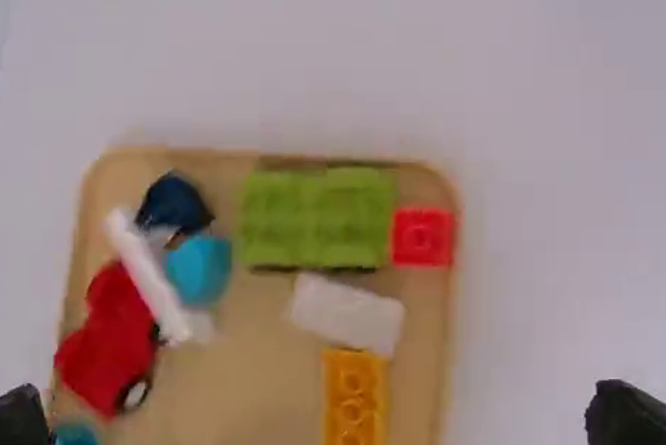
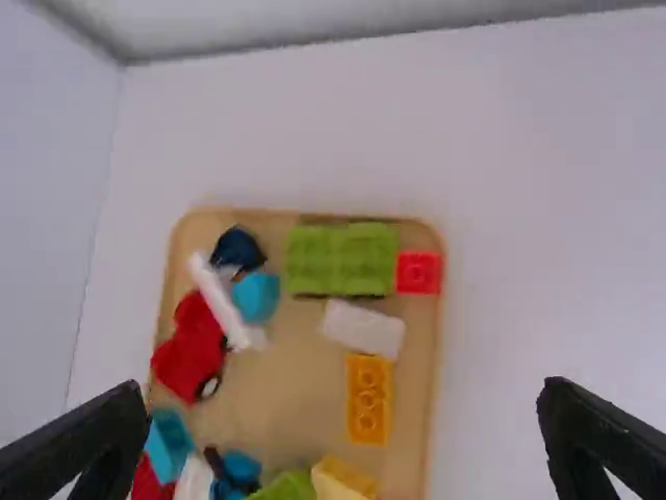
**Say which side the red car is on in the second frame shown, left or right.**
left

